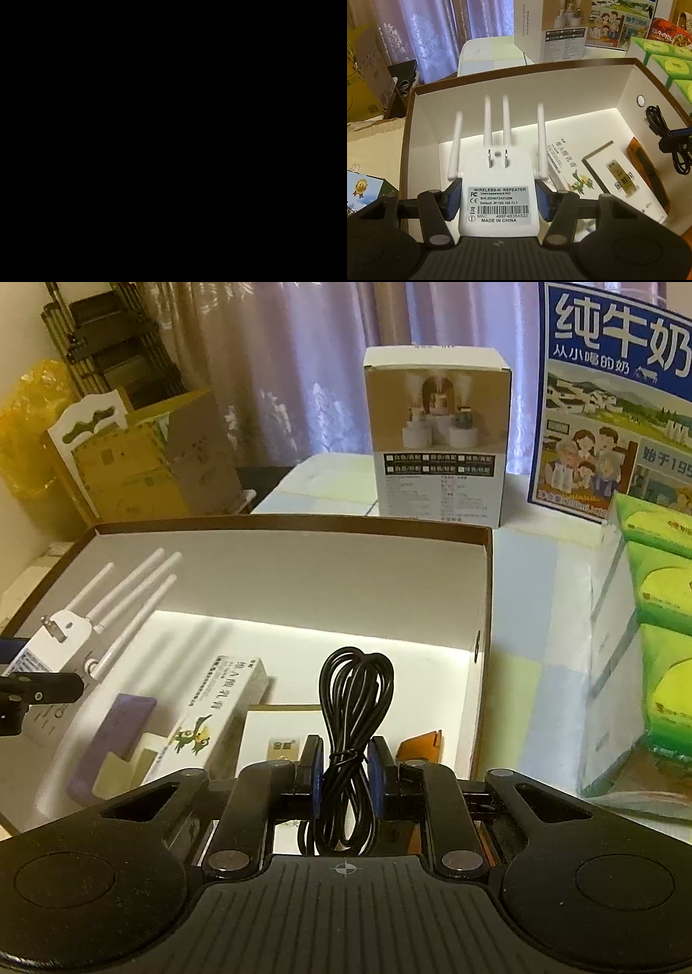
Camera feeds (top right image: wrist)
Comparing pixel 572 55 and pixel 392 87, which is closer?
pixel 572 55

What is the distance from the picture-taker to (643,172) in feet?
0.877

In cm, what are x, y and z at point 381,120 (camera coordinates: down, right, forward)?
(-8.2, -59.2, 71.1)

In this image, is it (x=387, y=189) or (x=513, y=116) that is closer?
(x=513, y=116)

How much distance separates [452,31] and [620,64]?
1.302 metres

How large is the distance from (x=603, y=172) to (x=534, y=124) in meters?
0.141

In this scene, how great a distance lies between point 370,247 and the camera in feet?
0.145

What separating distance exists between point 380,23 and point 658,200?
167.5 cm

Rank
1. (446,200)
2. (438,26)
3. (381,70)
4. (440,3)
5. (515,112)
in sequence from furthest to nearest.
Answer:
(438,26)
(440,3)
(381,70)
(515,112)
(446,200)

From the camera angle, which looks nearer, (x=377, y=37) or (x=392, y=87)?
(x=392, y=87)

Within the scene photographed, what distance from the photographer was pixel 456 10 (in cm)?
102.5

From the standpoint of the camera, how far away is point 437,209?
0.079 metres

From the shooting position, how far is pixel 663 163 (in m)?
0.260

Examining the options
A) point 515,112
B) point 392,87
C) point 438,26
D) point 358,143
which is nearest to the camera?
point 515,112

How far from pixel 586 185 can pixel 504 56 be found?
1.219 feet

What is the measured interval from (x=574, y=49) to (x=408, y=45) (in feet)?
4.381

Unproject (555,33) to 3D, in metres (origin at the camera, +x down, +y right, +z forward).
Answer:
(-0.224, 0.081, 0.375)

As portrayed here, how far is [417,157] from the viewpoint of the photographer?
0.192 m

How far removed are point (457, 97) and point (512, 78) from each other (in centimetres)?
7.5

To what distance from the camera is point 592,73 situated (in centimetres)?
27.1

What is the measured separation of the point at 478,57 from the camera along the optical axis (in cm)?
46.0

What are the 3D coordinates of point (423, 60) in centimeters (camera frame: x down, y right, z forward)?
(-62.4, -73.5, 134.5)

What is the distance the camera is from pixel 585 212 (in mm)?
91
